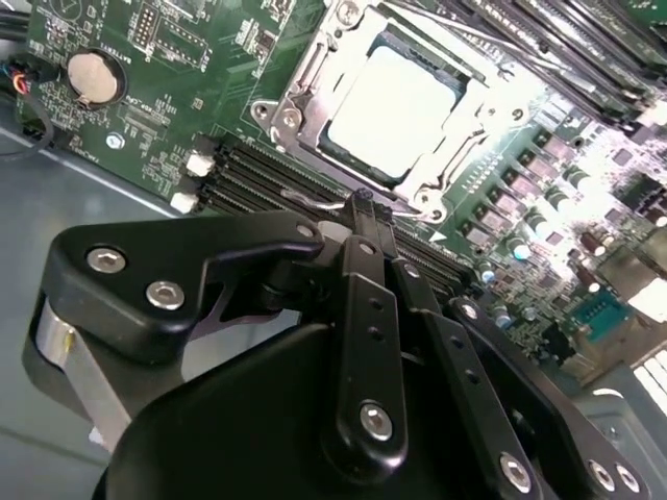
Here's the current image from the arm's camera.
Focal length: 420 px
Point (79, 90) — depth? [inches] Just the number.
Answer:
6.7
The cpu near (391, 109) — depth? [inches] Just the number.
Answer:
6.6
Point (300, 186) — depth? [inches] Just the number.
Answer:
7.6
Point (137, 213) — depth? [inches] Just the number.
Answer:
7.4
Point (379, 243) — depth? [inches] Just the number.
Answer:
5.1
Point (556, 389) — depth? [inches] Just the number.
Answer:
3.9
